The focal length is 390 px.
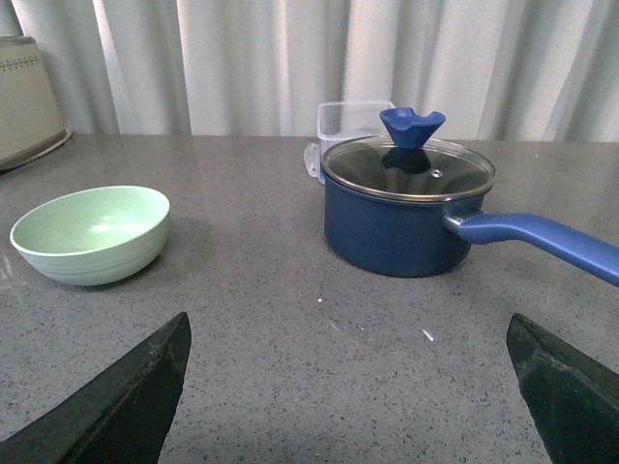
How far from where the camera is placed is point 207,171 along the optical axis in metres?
0.61

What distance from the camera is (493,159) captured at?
0.66 m

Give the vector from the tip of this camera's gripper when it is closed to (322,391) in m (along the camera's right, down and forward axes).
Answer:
(0.001, 0.084, 0.163)

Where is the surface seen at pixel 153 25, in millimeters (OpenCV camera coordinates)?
(-288, -389, 701)

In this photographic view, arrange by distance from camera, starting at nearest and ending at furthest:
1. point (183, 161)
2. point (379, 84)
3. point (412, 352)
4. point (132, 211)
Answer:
1. point (412, 352)
2. point (132, 211)
3. point (183, 161)
4. point (379, 84)

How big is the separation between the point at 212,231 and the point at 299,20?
1.420 ft

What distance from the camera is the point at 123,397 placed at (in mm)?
70

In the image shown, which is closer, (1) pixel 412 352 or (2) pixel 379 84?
(1) pixel 412 352

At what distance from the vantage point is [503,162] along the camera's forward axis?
64.5 centimetres

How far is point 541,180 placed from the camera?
58.7 centimetres

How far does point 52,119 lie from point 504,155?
2.724 ft

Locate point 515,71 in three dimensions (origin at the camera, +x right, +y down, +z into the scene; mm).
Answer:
(391, -315, 725)

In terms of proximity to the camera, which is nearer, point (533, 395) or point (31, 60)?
point (533, 395)

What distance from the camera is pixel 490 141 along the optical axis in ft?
2.42

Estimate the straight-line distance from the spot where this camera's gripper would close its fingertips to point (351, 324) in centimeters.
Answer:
22.6

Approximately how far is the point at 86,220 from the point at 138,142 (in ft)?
1.22

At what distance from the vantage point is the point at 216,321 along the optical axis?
322 millimetres

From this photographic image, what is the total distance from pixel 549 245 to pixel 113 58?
0.77 m

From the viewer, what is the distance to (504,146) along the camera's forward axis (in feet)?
2.35

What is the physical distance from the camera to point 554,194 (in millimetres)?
540

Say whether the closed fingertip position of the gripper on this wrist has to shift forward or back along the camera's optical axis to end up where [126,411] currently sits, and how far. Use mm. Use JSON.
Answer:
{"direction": "back", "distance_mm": 30}

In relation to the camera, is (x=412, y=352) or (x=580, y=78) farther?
(x=580, y=78)

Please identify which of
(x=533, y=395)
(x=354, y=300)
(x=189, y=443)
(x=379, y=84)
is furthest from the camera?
(x=379, y=84)

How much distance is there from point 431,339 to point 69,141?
765 mm

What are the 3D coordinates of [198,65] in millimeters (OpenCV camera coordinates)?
(-206, -319, 710)

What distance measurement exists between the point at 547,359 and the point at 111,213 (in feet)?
1.44

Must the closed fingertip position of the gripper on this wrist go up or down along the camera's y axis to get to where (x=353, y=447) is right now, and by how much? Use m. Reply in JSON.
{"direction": "down", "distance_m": 0.105}
